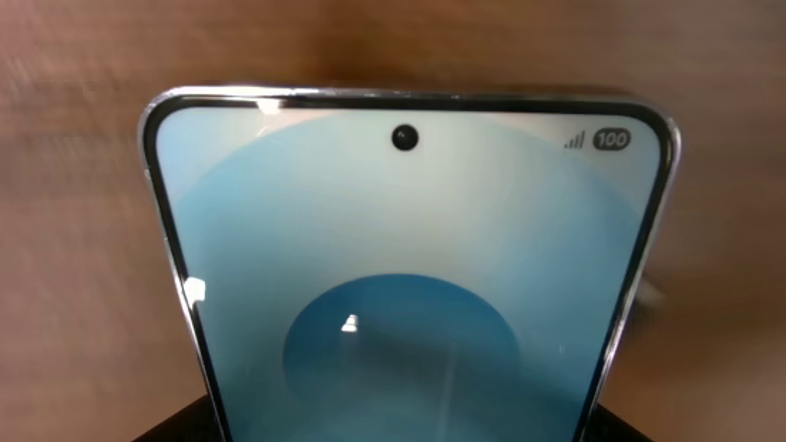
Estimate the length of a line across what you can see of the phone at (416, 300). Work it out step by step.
Actual span ≈ 7.4 cm
Endpoints: (181, 300), (630, 300)
Apparent span = 630 − 181 = 449 px
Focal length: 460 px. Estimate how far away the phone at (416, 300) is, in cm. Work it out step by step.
Depth = focal length × actual span ÷ apparent span = 460 × 7.4 ÷ 449 = 7.6 cm
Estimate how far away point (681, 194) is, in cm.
12.6
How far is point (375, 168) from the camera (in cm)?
6.6
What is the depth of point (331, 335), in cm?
8.0
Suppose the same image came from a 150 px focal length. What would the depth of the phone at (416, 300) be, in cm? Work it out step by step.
Depth = focal length × actual span ÷ apparent span = 150 × 7.4 ÷ 449 = 2.5 cm
